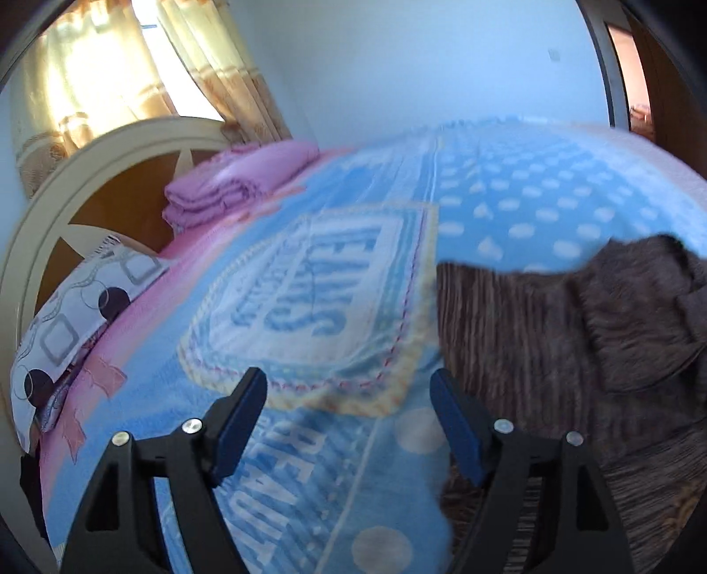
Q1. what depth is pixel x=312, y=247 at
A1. about 34.5 centimetres

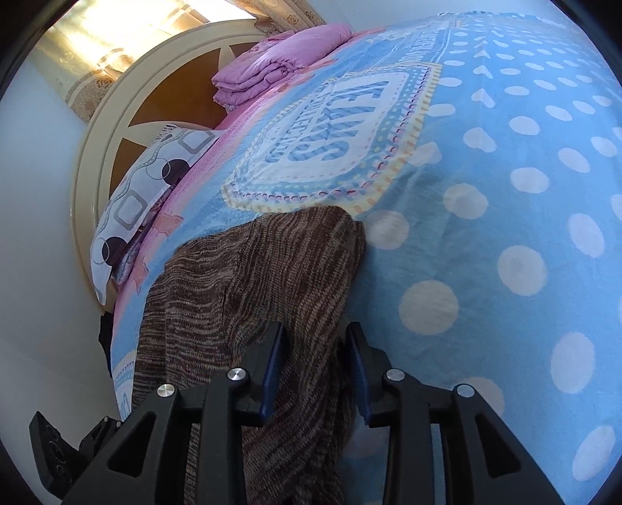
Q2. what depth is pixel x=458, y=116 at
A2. about 14.8 centimetres

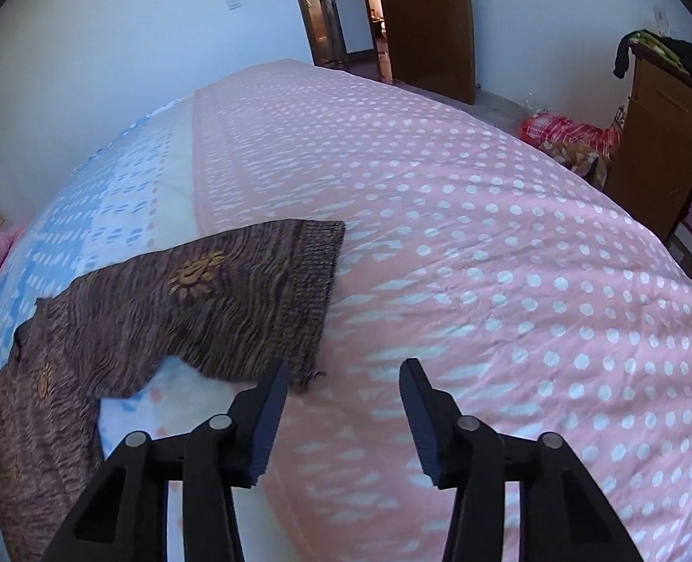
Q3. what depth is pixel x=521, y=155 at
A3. about 24.4 centimetres

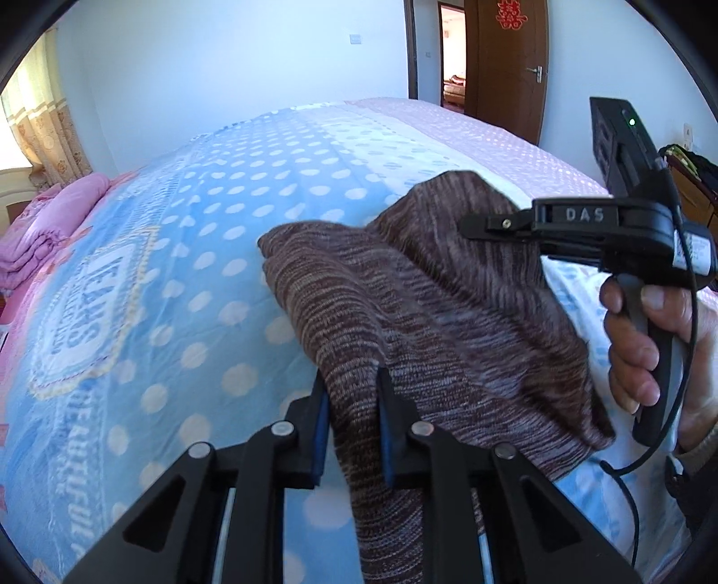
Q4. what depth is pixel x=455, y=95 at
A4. about 348.6 centimetres

